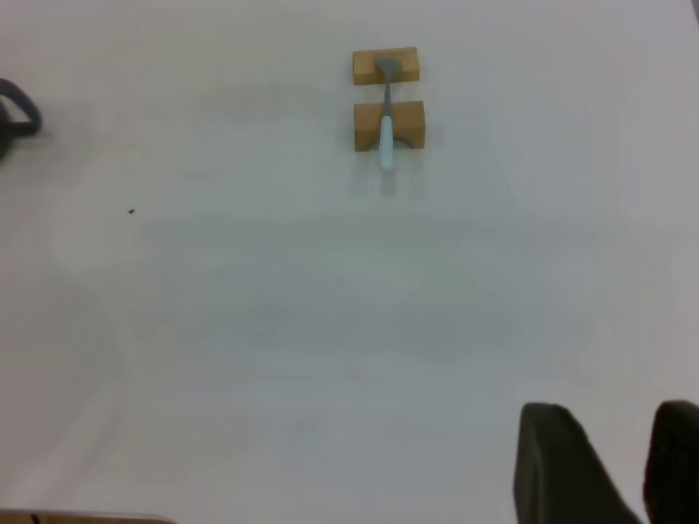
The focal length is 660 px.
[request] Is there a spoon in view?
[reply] yes
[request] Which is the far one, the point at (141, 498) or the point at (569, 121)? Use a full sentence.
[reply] In this photo, of the point at (141, 498) and the point at (569, 121), the more distant one is the point at (569, 121).
